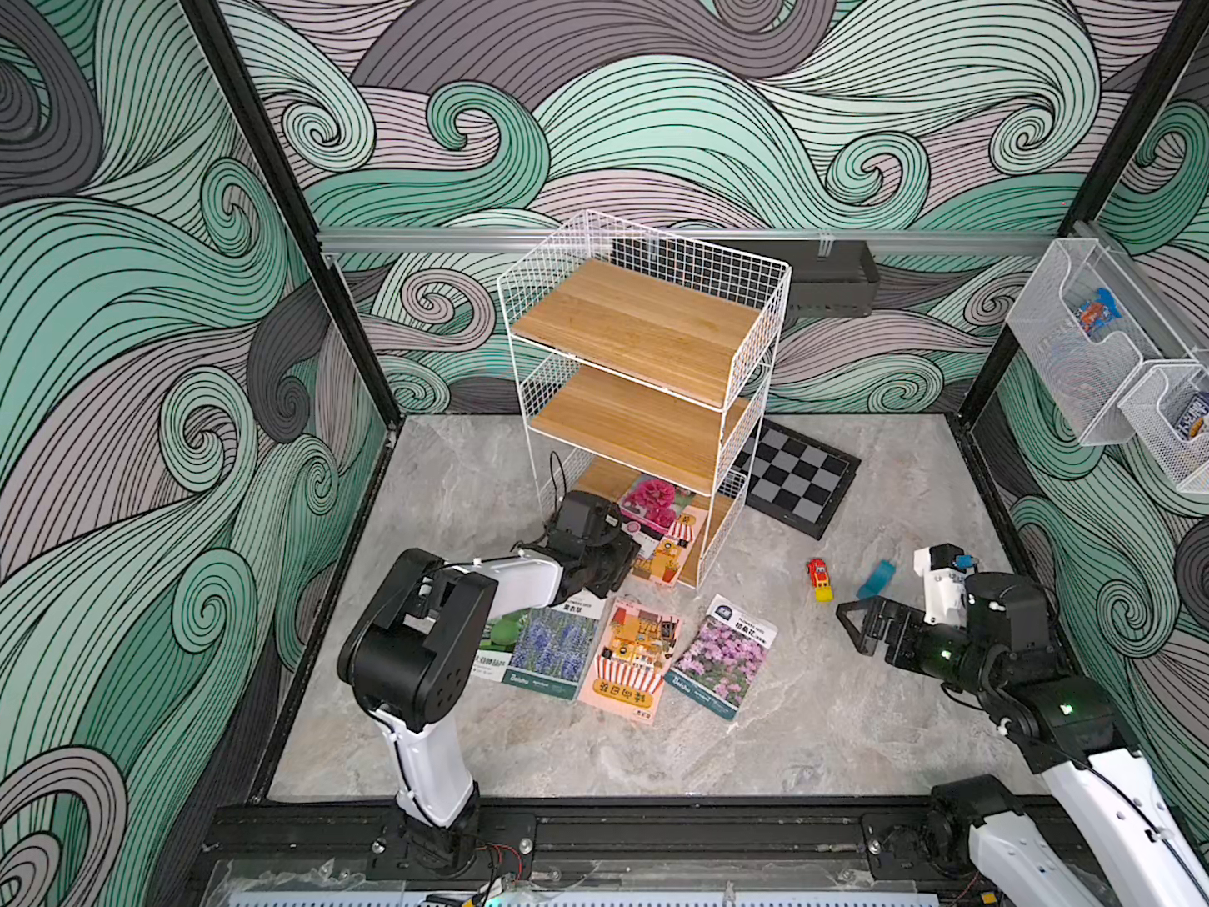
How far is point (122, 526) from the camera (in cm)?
64.0
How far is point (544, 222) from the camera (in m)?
0.964
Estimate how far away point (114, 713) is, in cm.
62.9
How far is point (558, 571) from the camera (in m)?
0.702
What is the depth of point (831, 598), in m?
0.964
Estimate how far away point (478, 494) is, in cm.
111.8
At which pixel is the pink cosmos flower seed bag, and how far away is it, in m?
(721, 661), 0.902 m
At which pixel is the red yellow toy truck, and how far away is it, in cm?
(817, 569), 97.8 cm
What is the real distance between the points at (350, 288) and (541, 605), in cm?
71.5
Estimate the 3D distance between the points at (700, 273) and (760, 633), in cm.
53.7
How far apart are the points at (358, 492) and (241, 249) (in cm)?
47.9
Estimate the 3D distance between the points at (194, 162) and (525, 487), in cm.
65.6
